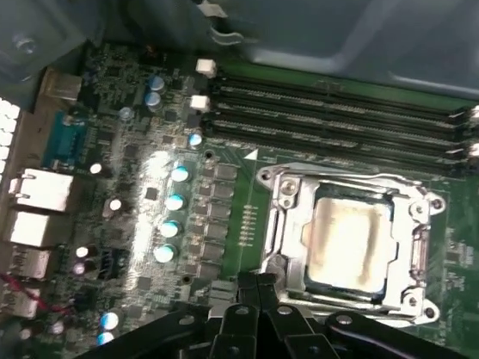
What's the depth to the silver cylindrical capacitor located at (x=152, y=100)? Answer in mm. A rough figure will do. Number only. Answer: 184
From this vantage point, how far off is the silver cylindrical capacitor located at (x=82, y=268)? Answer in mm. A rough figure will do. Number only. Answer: 166
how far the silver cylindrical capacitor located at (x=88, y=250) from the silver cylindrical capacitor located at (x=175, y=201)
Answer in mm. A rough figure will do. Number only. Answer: 49
